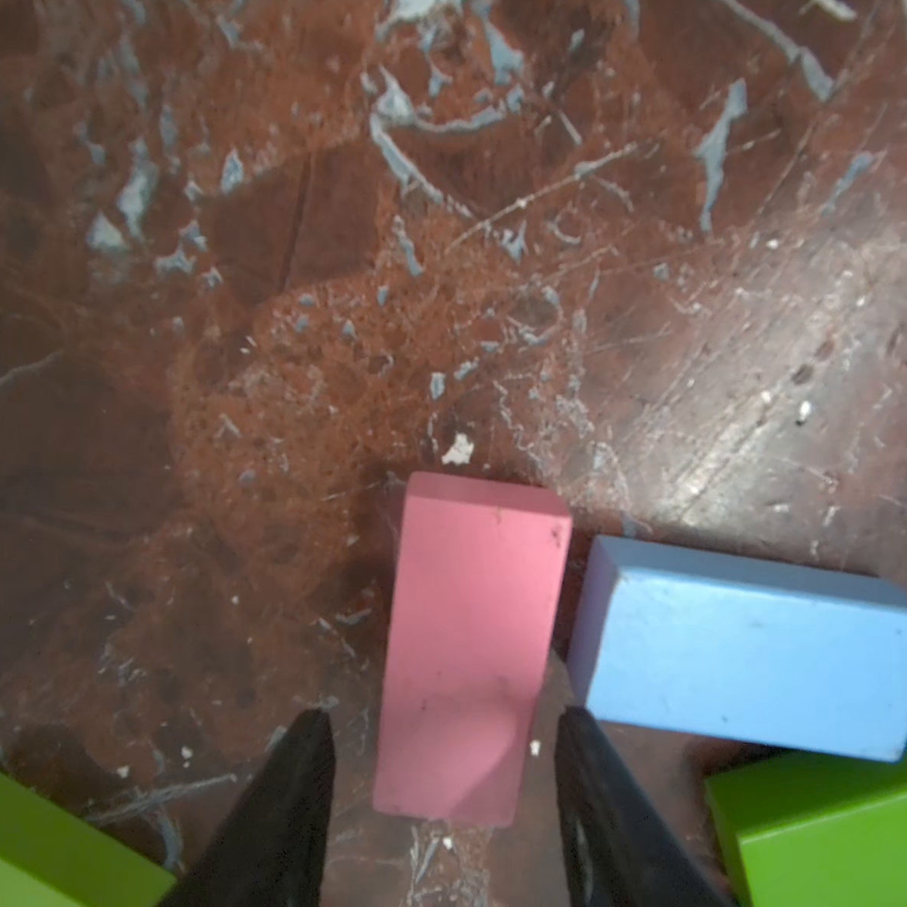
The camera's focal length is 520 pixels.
**Estimate the distance between the fingertips and the pink block at 485,536.**
3.7 centimeters

**Does the small lime green block at 9,851 appear on the left or right relative to the tool tip?**
left

**what depth is the small lime green block at 9,851 at**
10.7 centimeters

